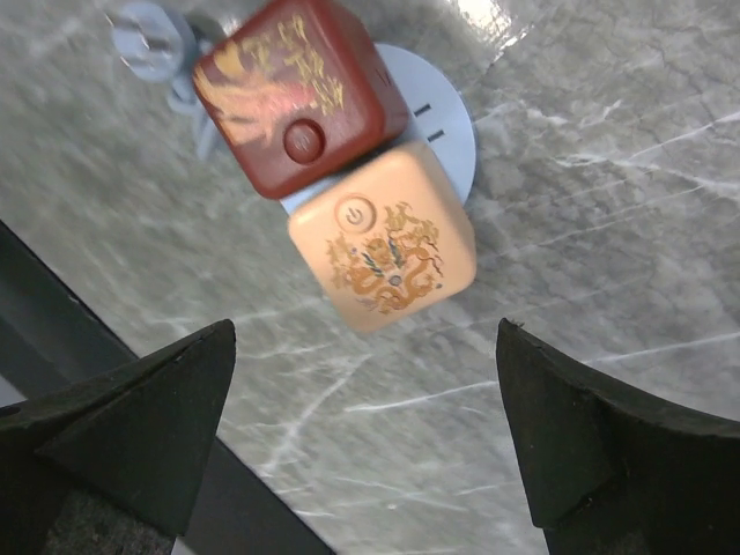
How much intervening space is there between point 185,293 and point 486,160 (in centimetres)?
21.1

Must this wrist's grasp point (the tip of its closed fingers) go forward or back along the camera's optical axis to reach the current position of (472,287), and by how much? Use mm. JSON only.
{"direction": "forward", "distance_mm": 105}

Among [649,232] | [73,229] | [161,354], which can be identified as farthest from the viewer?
[73,229]

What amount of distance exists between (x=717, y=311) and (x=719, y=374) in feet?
0.120

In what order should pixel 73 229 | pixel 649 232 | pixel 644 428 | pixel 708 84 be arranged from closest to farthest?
1. pixel 644 428
2. pixel 708 84
3. pixel 649 232
4. pixel 73 229

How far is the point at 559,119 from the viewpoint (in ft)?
0.708

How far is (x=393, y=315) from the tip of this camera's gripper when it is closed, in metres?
0.027

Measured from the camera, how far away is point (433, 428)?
293mm

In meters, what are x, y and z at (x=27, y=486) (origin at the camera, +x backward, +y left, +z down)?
(-0.065, 0.050, 0.030)

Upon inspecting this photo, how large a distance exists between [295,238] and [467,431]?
0.184m

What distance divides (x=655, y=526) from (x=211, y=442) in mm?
111

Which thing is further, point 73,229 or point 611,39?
point 73,229

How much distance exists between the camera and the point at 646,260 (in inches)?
8.95

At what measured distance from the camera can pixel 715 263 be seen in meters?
0.220

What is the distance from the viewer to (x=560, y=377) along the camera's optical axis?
0.093m

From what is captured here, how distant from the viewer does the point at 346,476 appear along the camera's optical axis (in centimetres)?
32.5

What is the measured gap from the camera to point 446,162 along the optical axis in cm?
20.7

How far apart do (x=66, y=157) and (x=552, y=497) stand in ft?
1.093

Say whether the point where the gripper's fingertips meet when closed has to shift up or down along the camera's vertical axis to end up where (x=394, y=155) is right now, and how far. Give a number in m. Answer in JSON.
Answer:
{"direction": "up", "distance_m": 0.059}

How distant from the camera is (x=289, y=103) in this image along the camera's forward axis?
0.154 m

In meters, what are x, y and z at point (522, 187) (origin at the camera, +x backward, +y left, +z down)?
(-0.230, -0.073, -0.044)

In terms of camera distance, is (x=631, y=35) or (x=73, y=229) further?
(x=73, y=229)

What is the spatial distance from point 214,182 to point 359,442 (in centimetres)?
19.5

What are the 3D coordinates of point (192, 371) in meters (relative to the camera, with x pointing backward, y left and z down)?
(-0.118, 0.048, 0.025)

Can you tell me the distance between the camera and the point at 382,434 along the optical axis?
30.5cm

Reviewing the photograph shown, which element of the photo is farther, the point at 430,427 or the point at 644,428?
the point at 430,427

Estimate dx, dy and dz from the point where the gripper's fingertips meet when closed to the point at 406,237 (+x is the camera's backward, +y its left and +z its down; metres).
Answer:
(-0.013, -0.015, -0.032)
